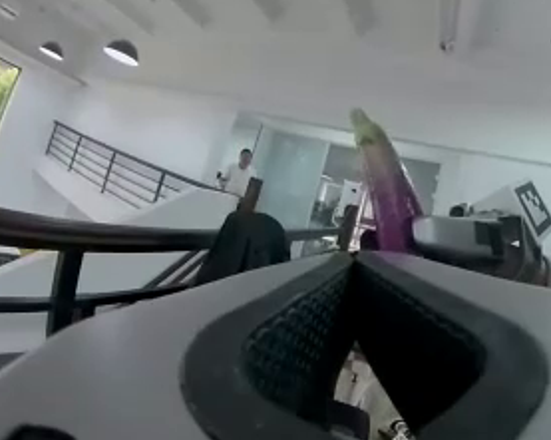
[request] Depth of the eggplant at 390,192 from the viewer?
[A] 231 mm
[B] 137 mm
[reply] [A] 231 mm
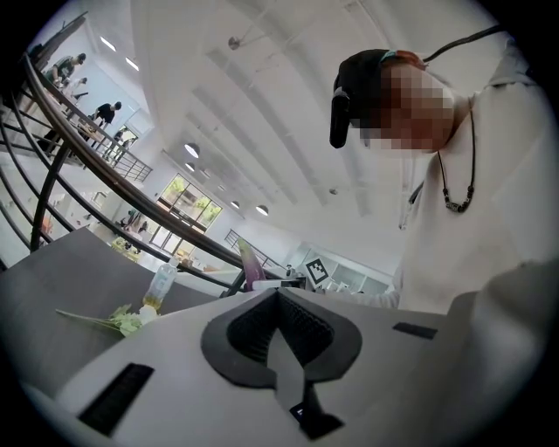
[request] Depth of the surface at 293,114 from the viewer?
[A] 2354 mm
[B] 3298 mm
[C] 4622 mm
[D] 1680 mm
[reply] [A] 2354 mm
